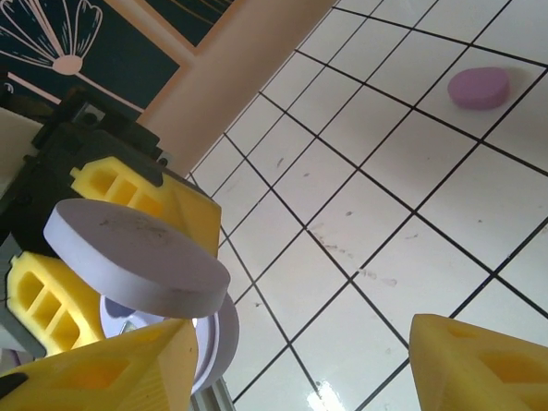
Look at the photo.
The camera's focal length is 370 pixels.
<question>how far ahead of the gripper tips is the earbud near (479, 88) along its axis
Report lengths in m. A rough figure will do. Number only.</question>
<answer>0.33</answer>
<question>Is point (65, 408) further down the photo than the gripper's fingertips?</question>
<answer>yes</answer>
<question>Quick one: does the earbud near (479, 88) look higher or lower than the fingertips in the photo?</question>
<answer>higher</answer>
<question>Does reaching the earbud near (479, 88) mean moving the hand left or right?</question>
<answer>right</answer>
